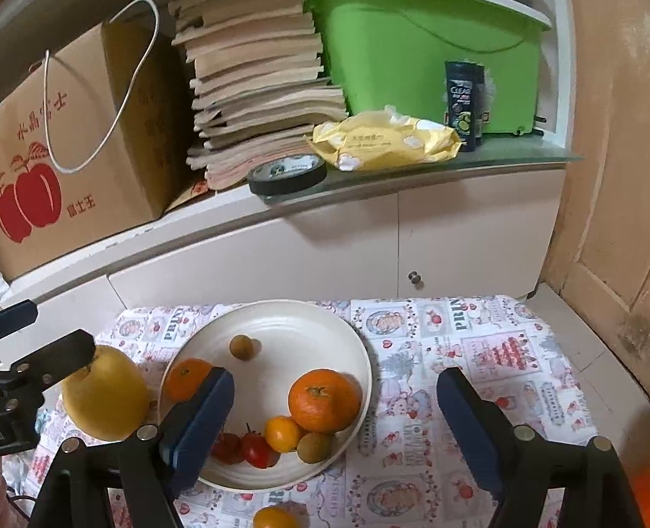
Prompt: Range to the surface at (189, 256)?
Options: 37.2 centimetres | 53.1 centimetres
Response: 37.2 centimetres

Prompt: Range to the surface at (318, 351)?
Options: 56.1 centimetres | 27.4 centimetres
Response: 27.4 centimetres

Prompt: Range to the surface at (271, 511)?
Options: 79.0 centimetres | 25.7 centimetres | 14.7 centimetres | 45.1 centimetres
Response: 14.7 centimetres

Prompt: Range to the surface at (339, 326)?
Options: 27.6 centimetres | 39.2 centimetres
Response: 27.6 centimetres

Prompt: Range to the surface at (95, 188)?
Options: 30.1 centimetres | 15.0 centimetres | 10.6 centimetres | 21.3 centimetres
Response: 30.1 centimetres

Prompt: Range to the surface at (167, 188)?
Options: 17.7 centimetres | 37.5 centimetres
Response: 37.5 centimetres

Prompt: Estimate the true distance between the surface at (167, 188) and the surface at (271, 511).
Options: 39.9 centimetres | 415.6 centimetres | 87.1 centimetres | 190.2 centimetres
Response: 39.9 centimetres

